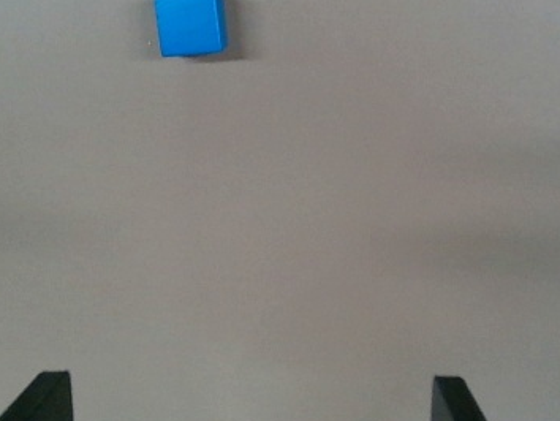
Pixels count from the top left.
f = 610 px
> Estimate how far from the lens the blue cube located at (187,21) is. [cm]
47.4 cm.
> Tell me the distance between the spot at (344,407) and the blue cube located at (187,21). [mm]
Best guess: 418 mm.
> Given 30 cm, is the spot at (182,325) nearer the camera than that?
No
